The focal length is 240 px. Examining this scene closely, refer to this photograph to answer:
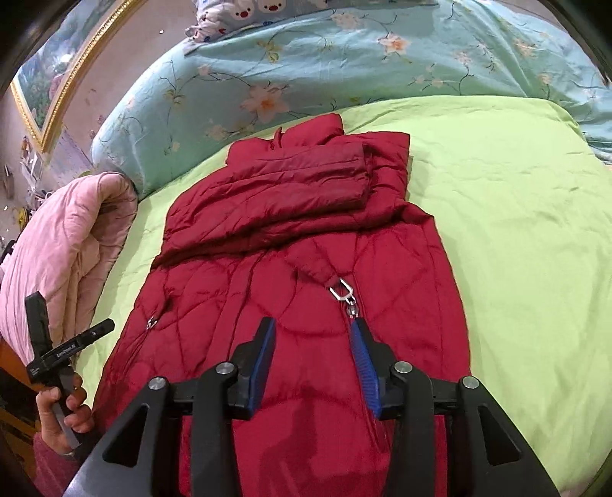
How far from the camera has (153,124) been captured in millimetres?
455

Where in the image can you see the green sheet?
(516,229)

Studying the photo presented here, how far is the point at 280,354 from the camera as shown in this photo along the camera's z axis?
19.4cm

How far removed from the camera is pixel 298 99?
435 mm

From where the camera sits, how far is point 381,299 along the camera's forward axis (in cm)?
19.1

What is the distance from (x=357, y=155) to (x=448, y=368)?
252 millimetres

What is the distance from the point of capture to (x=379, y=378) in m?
0.071

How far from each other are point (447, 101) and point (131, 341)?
77.5 centimetres

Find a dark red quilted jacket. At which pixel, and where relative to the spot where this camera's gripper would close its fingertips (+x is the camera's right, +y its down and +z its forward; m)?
(306,237), offset (-0.006, -0.064, 0.144)

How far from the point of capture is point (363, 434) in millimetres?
123

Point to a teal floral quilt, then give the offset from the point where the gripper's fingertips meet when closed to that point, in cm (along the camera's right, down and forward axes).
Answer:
(344, 64), offset (7.0, -45.0, 23.5)

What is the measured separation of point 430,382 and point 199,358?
249 mm

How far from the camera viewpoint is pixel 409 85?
37.9 cm

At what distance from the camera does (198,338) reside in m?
0.253

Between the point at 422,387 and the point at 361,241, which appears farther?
the point at 361,241

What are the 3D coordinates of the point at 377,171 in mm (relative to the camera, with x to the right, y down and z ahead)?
(85, -113, 275)

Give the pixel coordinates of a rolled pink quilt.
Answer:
(72, 244)

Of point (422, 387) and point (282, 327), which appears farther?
point (282, 327)

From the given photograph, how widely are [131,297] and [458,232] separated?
61.9 centimetres

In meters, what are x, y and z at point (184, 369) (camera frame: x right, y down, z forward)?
(-0.153, 0.131, 0.234)

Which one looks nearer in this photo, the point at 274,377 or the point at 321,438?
the point at 321,438
